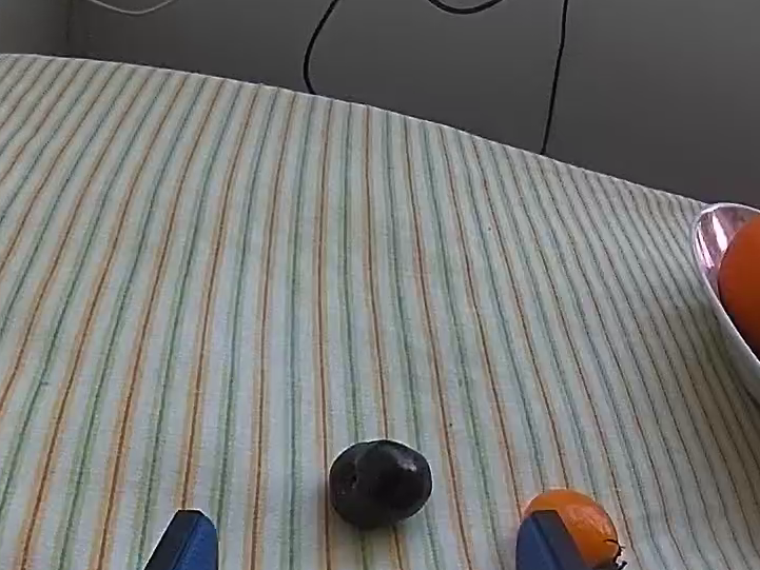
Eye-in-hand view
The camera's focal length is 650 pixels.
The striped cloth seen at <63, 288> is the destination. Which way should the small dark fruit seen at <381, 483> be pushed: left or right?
left
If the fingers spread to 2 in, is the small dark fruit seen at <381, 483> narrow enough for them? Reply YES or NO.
YES
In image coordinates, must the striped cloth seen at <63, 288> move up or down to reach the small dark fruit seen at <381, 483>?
down
